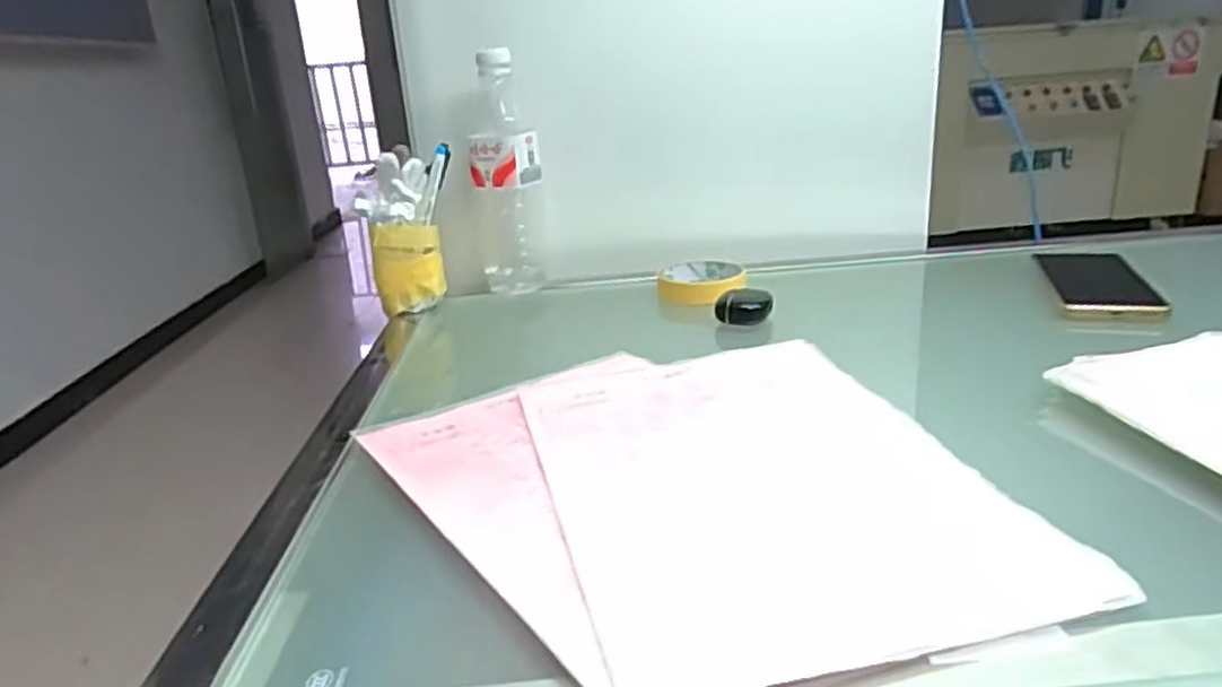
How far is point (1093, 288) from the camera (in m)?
0.671
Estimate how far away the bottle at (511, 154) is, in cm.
77.8
